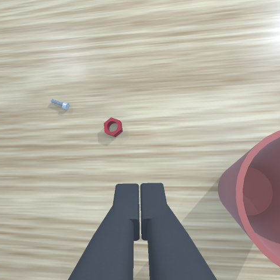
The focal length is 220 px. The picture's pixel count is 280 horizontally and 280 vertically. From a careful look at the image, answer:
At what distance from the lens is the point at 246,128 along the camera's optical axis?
19.8 cm

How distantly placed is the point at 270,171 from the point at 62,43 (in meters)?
0.25

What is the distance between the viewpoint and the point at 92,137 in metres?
0.22

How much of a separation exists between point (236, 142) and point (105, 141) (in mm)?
124

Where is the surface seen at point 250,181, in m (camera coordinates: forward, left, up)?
(0.186, -0.094, -0.036)

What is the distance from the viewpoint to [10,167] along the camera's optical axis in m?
0.23

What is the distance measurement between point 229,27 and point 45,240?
0.28m

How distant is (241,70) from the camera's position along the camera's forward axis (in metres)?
0.21

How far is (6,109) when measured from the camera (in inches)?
9.53

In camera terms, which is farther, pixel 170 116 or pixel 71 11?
pixel 71 11

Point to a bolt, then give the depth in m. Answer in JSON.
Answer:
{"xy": [64, 105], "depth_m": 0.224}

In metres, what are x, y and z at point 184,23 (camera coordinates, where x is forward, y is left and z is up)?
(0.228, -0.046, 0.122)

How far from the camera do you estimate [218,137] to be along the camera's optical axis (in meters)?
0.20

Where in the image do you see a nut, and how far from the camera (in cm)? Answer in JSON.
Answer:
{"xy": [109, 123], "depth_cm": 21.5}

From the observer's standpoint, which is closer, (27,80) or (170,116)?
(170,116)

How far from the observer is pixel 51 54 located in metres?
0.25

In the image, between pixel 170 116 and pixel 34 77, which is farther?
pixel 34 77

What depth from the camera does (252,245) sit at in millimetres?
180

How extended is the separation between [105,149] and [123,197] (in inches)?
4.94
